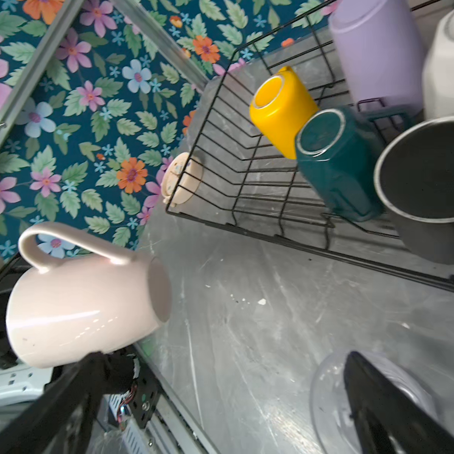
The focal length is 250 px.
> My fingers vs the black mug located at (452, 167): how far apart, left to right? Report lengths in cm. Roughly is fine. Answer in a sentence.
To be in line with the black mug located at (452, 167), the fingertips should slide 16 centimeters right.
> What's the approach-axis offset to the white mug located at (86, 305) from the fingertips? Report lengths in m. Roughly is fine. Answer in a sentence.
Ignoring sideways offset, the white mug located at (86, 305) is ahead of the fingertips along the tool axis by 0.08 meters.
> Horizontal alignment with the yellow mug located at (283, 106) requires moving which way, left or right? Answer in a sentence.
Relative to my fingers, the yellow mug located at (283, 106) is on my right.
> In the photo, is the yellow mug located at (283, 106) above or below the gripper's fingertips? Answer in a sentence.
In the photo, the yellow mug located at (283, 106) is above the gripper's fingertips.
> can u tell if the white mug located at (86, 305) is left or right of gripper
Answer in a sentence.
Relative to the gripper, the white mug located at (86, 305) is on the left.
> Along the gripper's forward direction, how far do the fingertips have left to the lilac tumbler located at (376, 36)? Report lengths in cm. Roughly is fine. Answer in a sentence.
The axial distance from the jaws to the lilac tumbler located at (376, 36) is 22 centimeters.
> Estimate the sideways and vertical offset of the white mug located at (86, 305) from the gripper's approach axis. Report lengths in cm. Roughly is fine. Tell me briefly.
Move the gripper 9 centimeters left and 5 centimeters down.
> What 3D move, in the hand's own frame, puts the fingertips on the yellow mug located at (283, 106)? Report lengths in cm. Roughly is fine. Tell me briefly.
Move 9 centimeters right, 6 centimeters up and 29 centimeters forward.
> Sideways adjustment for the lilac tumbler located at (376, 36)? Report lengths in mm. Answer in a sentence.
The left/right gap between the gripper fingers and the lilac tumbler located at (376, 36) measures 150 millimeters right.
